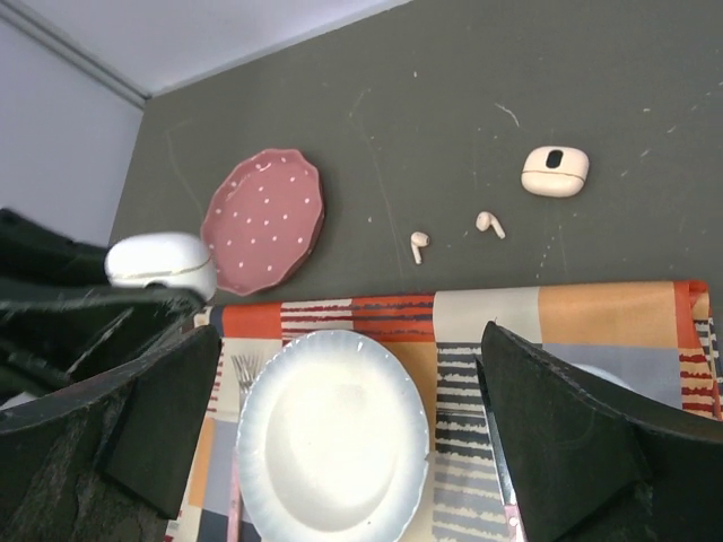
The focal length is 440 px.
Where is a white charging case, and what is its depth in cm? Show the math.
Pixel: (174, 260)
Endpoints: (108, 252), (214, 270)
Span in the image = √((214 - 108)² + (270 - 252)²) = 108 px
Actual span ≈ 5.4 cm
Distance from the camera = focal length · actual span / span in the image = 440 · 5.4 / 108 = 22.0 cm
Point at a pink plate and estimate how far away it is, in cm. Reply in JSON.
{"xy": [264, 217], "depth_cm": 56.7}
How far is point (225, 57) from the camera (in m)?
0.746
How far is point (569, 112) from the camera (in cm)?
41.7
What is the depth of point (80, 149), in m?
0.768
